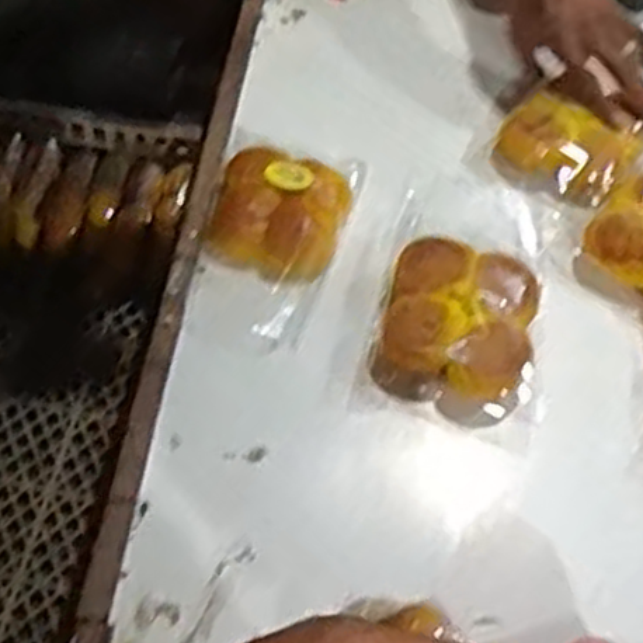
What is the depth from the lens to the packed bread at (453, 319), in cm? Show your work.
Opposite edges: (497, 251), (448, 420)
True size across the line of sight ~ 13.1 cm
Size in pixels = sqrt((497 - 448)**2 + (420 - 251)**2) = 176 px
Focal length ~ 1000 px
Depth = focal length * true size / size in pixels = 1000 * 13.1 / 176 = 74.4 cm
